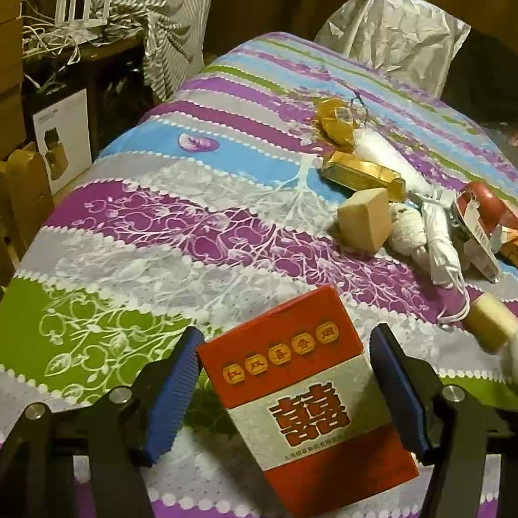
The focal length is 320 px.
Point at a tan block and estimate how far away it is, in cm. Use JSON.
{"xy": [365, 219], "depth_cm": 25.0}
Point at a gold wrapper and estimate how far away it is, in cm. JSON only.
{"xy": [360, 173], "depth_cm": 30.8}
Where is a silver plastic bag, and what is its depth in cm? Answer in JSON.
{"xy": [394, 40], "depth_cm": 124.4}
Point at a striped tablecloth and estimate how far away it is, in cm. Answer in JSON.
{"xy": [162, 245], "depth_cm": 20.2}
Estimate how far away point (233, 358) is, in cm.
11.0
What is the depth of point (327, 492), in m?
0.098
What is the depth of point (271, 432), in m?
0.103
